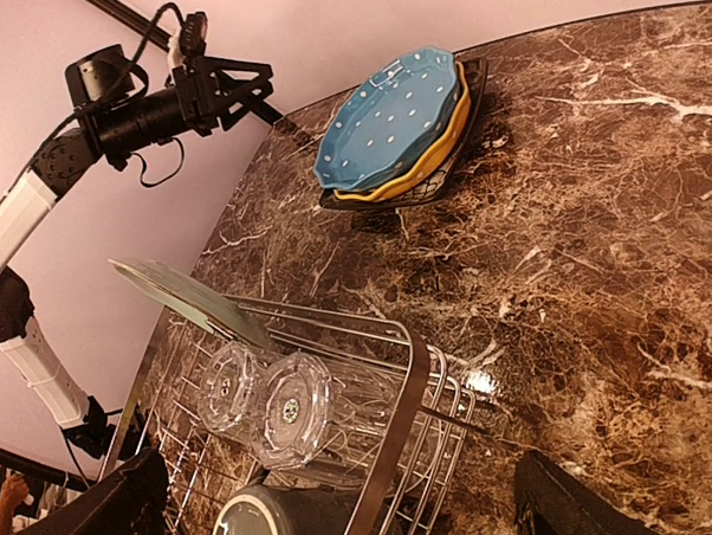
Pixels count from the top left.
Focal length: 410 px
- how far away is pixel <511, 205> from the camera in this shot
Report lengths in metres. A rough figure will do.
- 0.31 metres
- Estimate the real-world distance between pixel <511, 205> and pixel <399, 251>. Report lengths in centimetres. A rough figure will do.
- 12 centimetres
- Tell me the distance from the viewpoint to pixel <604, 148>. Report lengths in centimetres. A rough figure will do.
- 26 centimetres
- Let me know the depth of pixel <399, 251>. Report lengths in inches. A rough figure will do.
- 15 inches
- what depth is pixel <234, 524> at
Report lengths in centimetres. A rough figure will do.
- 19 centimetres
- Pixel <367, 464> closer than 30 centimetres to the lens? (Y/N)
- Y
